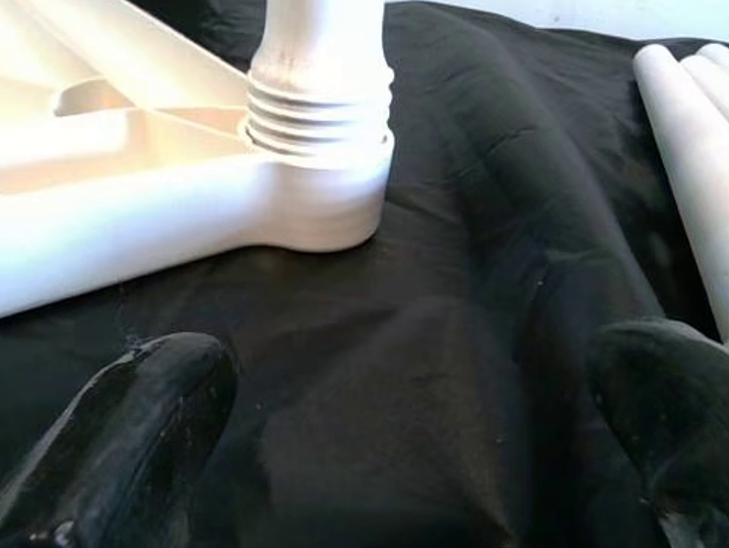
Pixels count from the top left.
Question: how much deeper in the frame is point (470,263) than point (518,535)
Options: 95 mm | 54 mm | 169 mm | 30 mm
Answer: 95 mm

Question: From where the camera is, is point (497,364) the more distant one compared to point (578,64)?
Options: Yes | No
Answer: No

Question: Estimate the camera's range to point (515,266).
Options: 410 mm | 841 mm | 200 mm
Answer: 200 mm

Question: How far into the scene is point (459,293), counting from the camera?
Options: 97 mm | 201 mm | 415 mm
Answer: 201 mm

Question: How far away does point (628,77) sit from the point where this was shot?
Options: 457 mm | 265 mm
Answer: 457 mm

